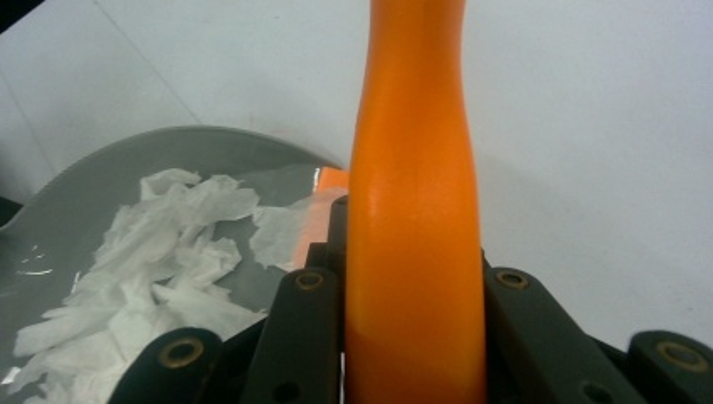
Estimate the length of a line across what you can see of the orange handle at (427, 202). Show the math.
Physical size ≈ 2.5 cm
Opposite edges: (350, 202), (476, 202)
Size in the image = 476 − 350 = 126 px
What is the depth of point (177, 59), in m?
0.242
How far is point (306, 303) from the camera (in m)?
0.070
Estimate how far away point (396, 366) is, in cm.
6.4
